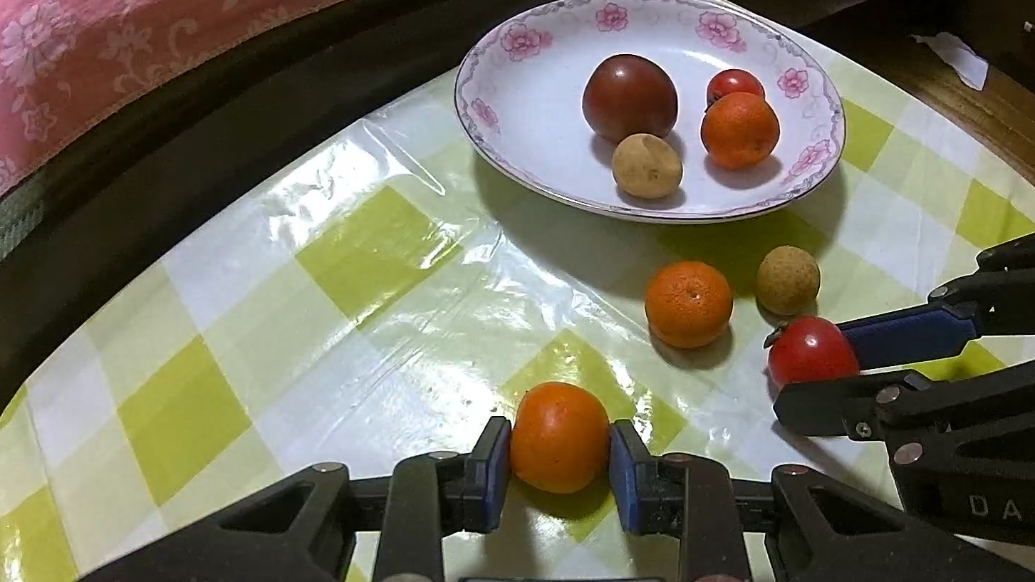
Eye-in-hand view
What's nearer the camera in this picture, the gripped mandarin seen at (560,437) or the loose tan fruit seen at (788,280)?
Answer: I'd say the gripped mandarin.
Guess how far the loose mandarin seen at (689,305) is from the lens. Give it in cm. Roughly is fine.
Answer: About 17 centimeters from the camera.
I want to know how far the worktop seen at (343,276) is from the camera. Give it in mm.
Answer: That's 208 millimeters.
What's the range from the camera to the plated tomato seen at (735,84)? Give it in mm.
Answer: The depth is 225 millimeters.
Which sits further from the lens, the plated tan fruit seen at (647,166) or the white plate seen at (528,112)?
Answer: The farther one is the white plate.
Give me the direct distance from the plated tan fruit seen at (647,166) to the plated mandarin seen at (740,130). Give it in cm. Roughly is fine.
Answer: approx 5 centimeters
